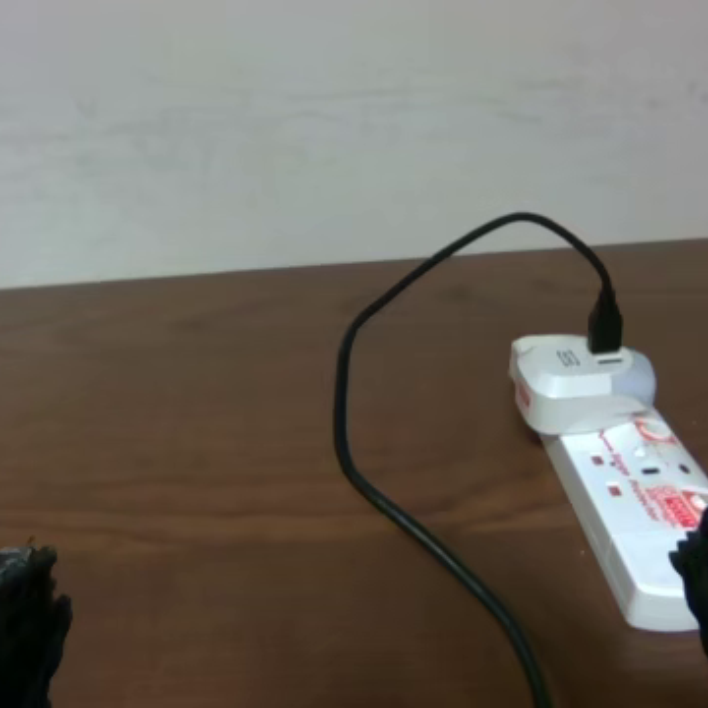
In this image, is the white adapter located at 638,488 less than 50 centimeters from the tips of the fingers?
Yes
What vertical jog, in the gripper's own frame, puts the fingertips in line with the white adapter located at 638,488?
11.4 centimeters down
